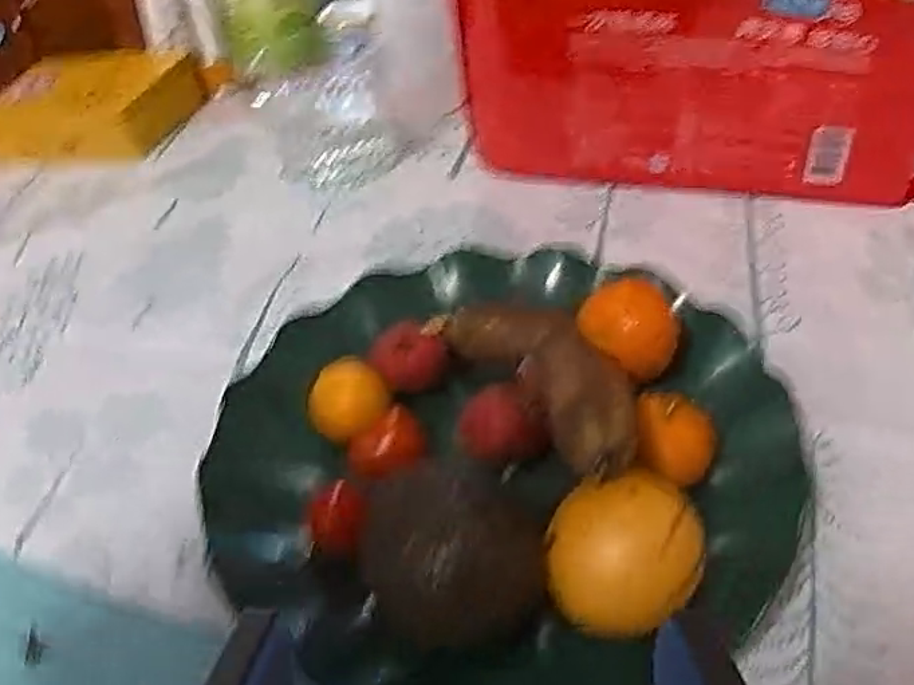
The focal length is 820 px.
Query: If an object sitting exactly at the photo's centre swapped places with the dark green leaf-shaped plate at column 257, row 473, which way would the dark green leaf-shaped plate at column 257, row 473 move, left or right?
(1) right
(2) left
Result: (1) right
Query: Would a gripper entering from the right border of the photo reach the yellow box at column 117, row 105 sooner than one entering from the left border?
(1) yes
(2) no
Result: (2) no
